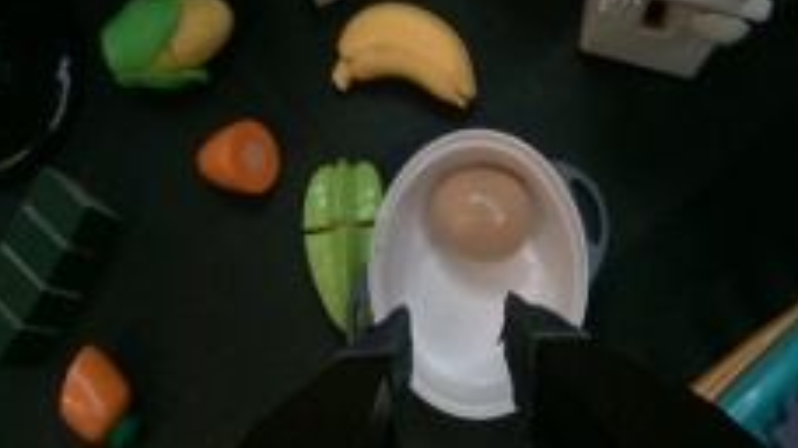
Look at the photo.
Q1. To make the dark green block at x=71, y=211's bounding box enclose the egg at x=484, y=215 as well, do you extend it on the right or left side?
A1. right

Q2. Loading items starting from the right side of the image, is the dark green block at x=71, y=211 loaded before or after the orange wedge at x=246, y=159?
A2. after

Q3. If each half of the frame held a separate inventory, which half's inventory, left or right, would be missing the orange wedge?
A3. right

